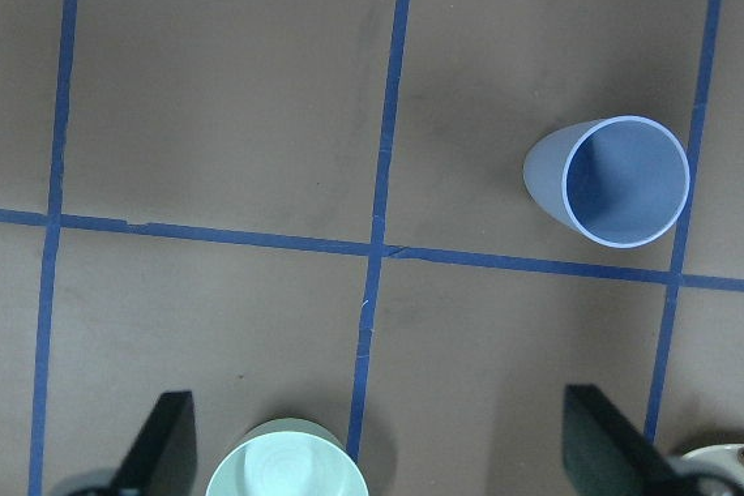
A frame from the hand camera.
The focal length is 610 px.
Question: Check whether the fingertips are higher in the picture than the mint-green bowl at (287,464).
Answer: yes

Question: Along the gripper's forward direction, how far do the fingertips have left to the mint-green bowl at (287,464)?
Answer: about 296 mm

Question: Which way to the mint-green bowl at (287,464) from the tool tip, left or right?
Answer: left

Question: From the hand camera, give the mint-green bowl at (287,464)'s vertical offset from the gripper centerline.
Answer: 194 mm down

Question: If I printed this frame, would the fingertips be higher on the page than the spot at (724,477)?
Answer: yes

